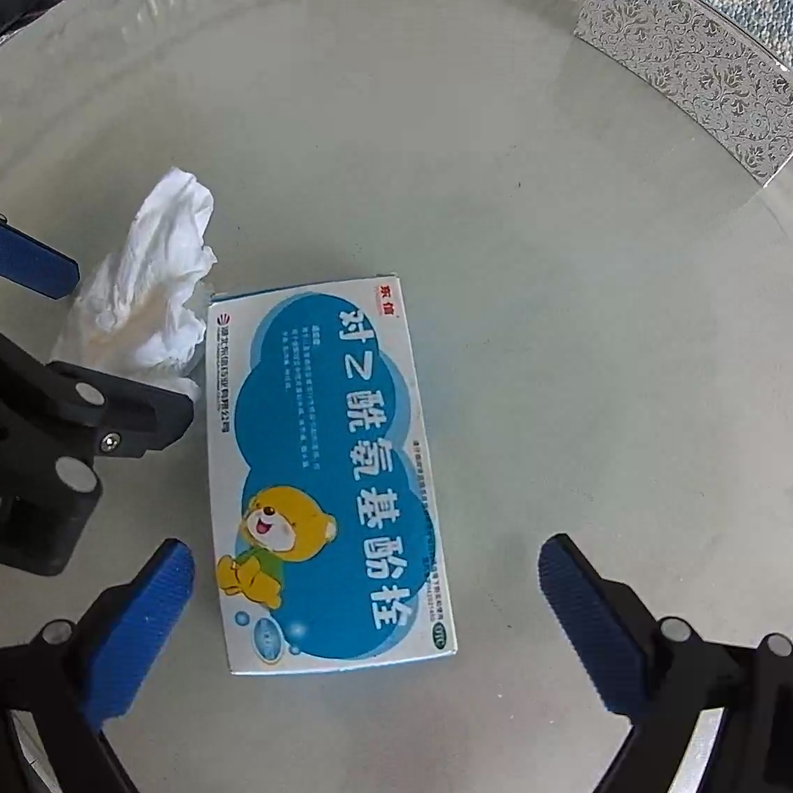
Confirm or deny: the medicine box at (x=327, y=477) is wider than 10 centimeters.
No
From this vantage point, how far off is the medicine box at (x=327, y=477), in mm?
Estimated at 109 millimeters.
